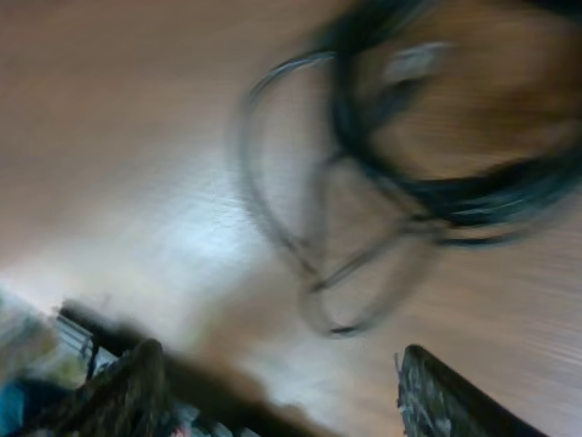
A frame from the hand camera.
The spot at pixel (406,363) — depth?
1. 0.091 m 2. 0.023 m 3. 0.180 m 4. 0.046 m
1. 0.091 m

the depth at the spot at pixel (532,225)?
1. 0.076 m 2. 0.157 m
2. 0.157 m

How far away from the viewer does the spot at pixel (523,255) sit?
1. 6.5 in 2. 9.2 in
1. 6.5 in

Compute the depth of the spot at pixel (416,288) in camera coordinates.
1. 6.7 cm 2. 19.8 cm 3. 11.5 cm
2. 19.8 cm

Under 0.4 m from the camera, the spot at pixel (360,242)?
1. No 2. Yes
2. Yes

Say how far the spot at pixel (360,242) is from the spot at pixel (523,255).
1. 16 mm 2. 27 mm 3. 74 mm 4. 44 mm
3. 74 mm

